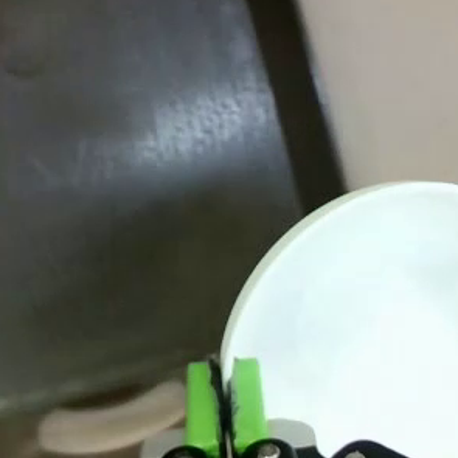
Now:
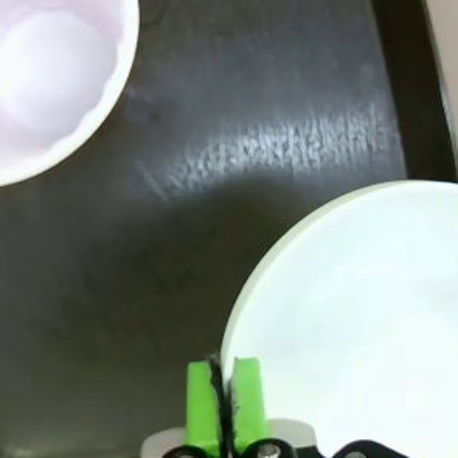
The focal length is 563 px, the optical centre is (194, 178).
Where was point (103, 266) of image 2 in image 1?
out of view
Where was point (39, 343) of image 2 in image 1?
out of view
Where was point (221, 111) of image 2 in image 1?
[77, 60]
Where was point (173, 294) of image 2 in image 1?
[44, 248]
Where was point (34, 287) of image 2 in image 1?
out of view
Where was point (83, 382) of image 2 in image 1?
out of view
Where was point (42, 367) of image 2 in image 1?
out of view
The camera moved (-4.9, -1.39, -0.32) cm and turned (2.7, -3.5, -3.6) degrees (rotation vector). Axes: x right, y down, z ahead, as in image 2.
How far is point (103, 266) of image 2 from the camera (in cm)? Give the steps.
Match in image 1: out of view, so can't triangulate
Depth by eye ≈ 26.9 cm
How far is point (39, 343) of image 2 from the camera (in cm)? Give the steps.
Match in image 1: out of view, so can't triangulate
Depth by eye ≈ 26.8 cm
